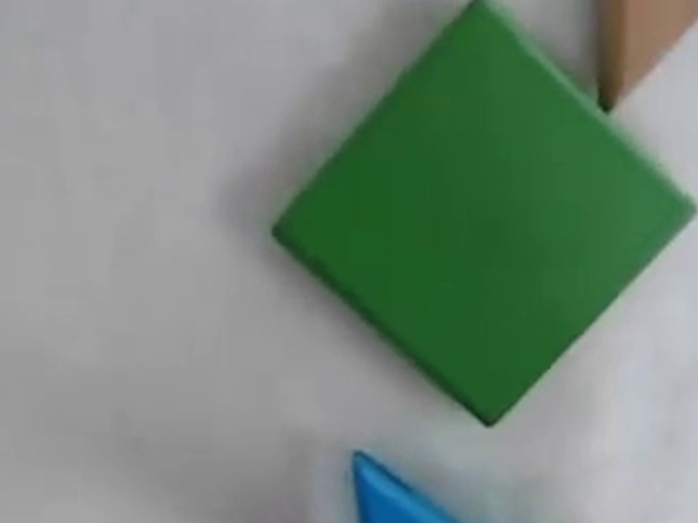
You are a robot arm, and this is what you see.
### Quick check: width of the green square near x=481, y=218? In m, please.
About 0.034 meters across.

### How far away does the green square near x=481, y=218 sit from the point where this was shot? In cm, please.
I'd say 10.7 centimeters.

